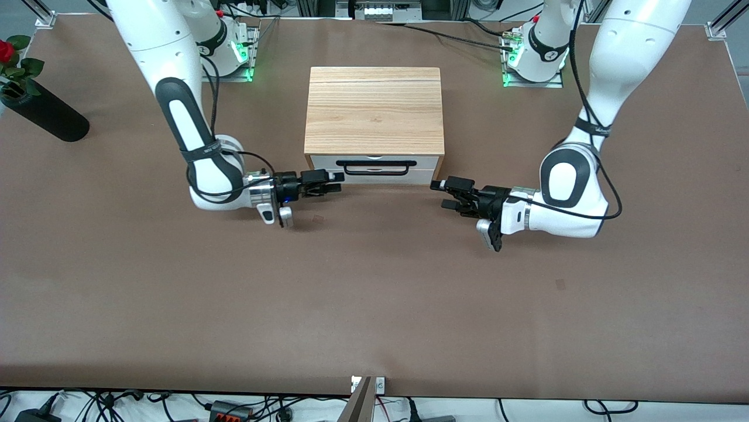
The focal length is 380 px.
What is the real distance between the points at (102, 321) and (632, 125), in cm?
165.5
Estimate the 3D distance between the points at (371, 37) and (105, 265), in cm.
108.0
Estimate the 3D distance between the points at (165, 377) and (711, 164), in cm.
167.1
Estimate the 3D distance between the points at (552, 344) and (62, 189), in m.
1.470
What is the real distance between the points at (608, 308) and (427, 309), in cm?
48.7
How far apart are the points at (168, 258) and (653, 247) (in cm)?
136.9
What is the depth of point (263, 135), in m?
1.199
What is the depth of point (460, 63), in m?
1.286
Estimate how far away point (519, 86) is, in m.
1.257
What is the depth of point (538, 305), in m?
1.026
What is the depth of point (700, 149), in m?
1.178
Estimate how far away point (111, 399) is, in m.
0.963
